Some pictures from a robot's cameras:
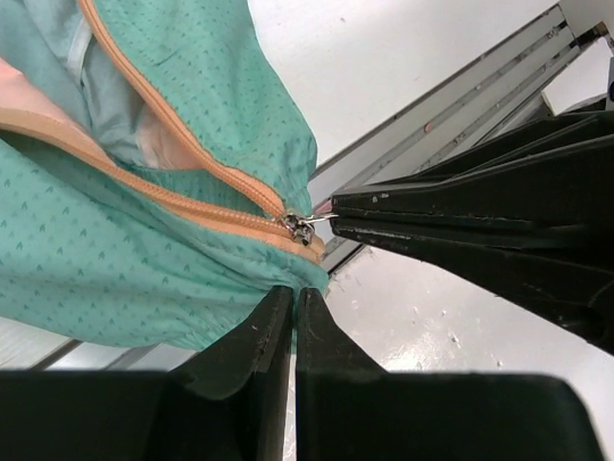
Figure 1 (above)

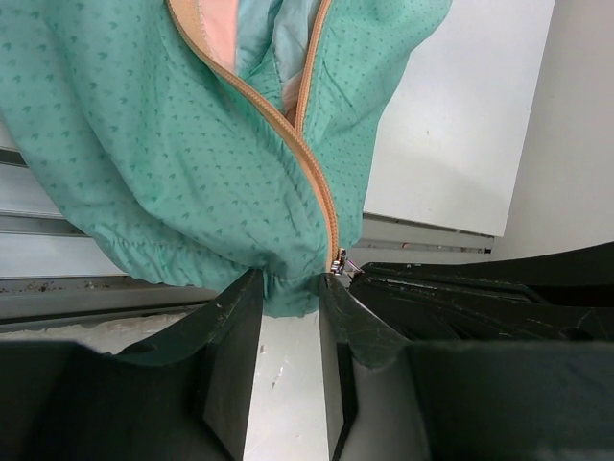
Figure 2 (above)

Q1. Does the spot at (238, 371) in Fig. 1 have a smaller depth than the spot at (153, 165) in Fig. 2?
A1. Yes.

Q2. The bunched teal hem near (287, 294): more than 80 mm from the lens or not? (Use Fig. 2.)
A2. Yes.

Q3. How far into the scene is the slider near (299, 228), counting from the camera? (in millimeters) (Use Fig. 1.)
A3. 151 mm.

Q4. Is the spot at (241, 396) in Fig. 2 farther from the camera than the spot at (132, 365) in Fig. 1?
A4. No.

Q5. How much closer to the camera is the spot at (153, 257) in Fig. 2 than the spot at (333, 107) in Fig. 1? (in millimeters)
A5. 223 mm.

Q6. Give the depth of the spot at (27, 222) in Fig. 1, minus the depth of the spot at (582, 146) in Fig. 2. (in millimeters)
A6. -496 mm.

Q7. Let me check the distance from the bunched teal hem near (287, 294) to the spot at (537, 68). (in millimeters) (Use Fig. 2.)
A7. 700 mm.

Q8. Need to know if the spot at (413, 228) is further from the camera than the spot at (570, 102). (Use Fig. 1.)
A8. No.

